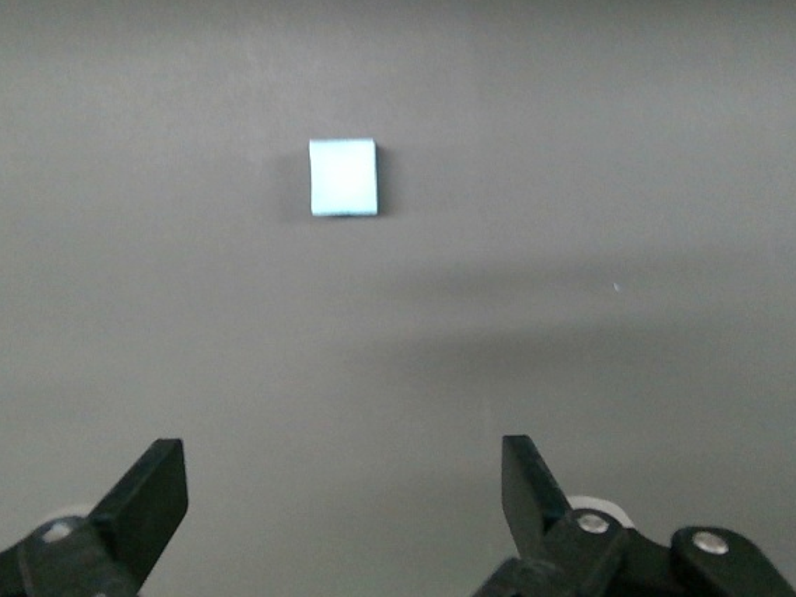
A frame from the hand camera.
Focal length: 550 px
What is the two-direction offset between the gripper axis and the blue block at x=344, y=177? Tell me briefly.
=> I'd say 0.022 meters to the left and 0.113 meters up.
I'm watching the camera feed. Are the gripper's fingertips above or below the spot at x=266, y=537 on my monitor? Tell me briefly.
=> The gripper's fingertips appear above the spot at x=266, y=537 in the camera image.
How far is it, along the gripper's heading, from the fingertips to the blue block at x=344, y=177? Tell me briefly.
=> Something like 0.330 meters.
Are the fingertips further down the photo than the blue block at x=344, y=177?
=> Yes.
